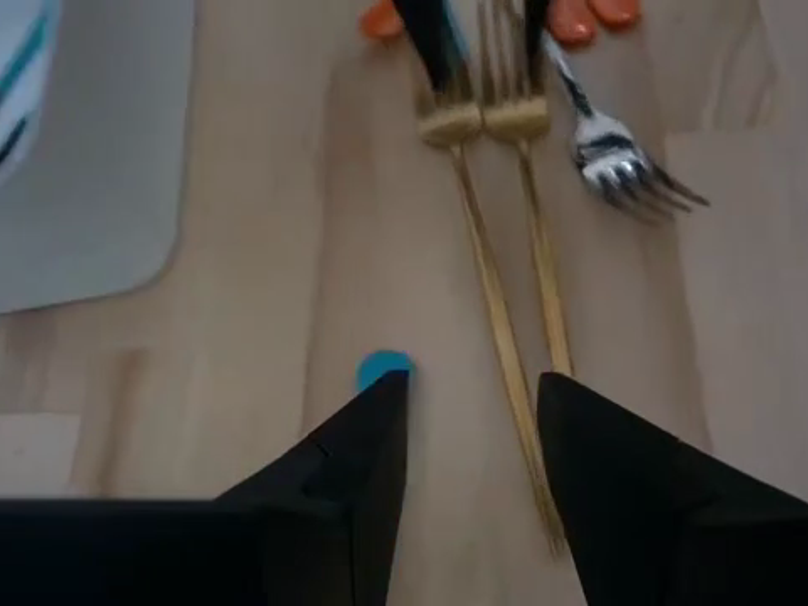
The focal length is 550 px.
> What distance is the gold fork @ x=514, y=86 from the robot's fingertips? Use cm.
16.6 centimeters
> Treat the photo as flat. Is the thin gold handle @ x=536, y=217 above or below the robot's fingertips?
above
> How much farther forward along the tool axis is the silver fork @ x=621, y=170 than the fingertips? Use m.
0.119 meters
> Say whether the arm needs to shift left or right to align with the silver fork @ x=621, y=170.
right
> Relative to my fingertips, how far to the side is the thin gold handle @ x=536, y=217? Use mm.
29 millimeters right
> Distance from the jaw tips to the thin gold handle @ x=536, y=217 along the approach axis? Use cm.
11.1 centimeters
